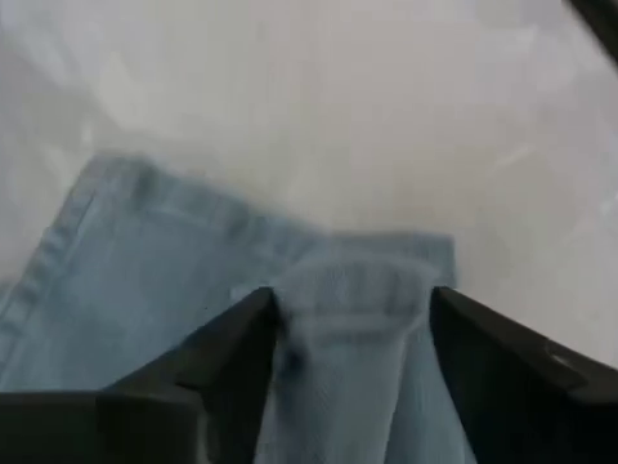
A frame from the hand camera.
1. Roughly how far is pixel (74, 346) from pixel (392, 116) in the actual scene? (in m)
~0.197m
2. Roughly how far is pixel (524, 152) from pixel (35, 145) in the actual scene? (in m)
~0.262m
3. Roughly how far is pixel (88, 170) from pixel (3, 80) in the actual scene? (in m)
~0.077m
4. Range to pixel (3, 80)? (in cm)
~23.5cm
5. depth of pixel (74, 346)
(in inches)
~7.9in
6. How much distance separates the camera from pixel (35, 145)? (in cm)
~22.8cm
